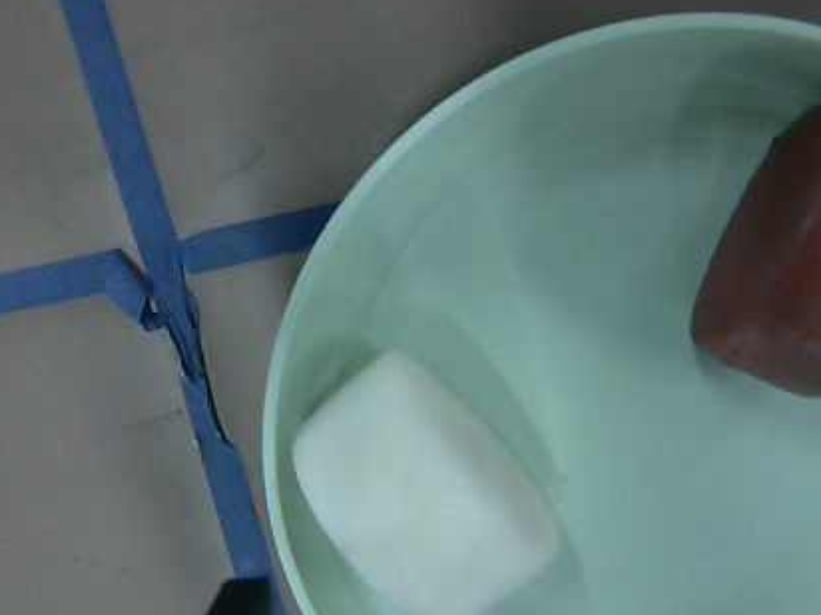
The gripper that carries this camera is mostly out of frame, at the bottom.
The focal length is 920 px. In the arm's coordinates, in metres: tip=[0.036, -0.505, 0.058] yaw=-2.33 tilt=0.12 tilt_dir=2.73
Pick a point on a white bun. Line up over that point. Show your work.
White bun: at (425, 490)
Where the gripper would land: (520, 461)
Offset right in the image ≈ -0.022 m
Offset up in the image ≈ -0.002 m
Image right, in the arm's axes = (cos(yaw), sin(yaw)) = (cos(-2.33), sin(-2.33)) = (-0.688, -0.725)
Image up, in the arm's axes = (-sin(yaw), cos(yaw)) = (0.725, -0.688)
Move = offset right × image right + offset up × image up = -0.022 × (-0.688, -0.725) + (-0.002) × (0.725, -0.688) = (0.014, 0.017) m
New position = tip + move = (0.036, -0.505) + (0.014, 0.017) = (0.050, -0.488) m
Distance to move = √(0.014² + 0.017²) = 0.022 m
Lined up before the move (within 0.02 m)? 0.022 ≥ 0.02, so no
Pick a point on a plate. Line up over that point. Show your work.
Plate: at (632, 444)
Where the gripper would land: (520, 461)
Offset right in the image ≈ 0.029 m
Offset up in the image ≈ -0.001 m
Image right, in the arm's axes = (cos(yaw), sin(yaw)) = (cos(-2.33), sin(-2.33)) = (-0.688, -0.725)
Image up, in the arm's axes = (-sin(yaw), cos(yaw)) = (0.725, -0.688)
Move = offset right × image right + offset up × image up = 0.029 × (-0.688, -0.725) + (-0.001) × (0.725, -0.688) = (-0.021, -0.020) m
New position = tip + move = (0.036, -0.505) + (-0.021, -0.020) = (0.015, -0.525) m
Distance to move = √((-0.021)² + (-0.020)²) = 0.029 m
Lined up before the move (within 0.02 m)? 0.029 ≥ 0.02, so no
